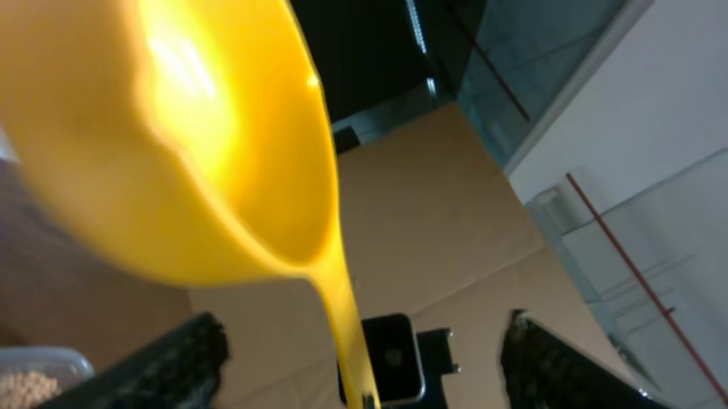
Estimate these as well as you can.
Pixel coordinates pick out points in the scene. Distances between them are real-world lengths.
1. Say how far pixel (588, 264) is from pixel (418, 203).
approx. 180.3 cm
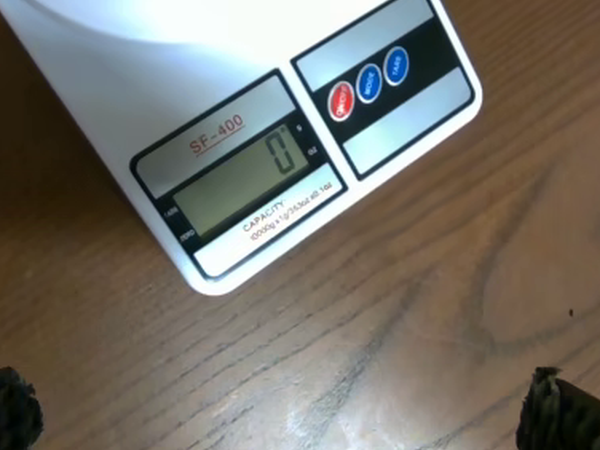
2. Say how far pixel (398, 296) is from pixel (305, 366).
approx. 5.2 cm
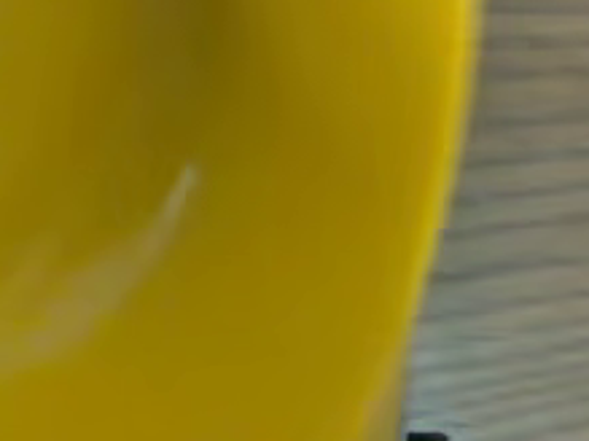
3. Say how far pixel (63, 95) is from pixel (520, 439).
approx. 7.1 cm
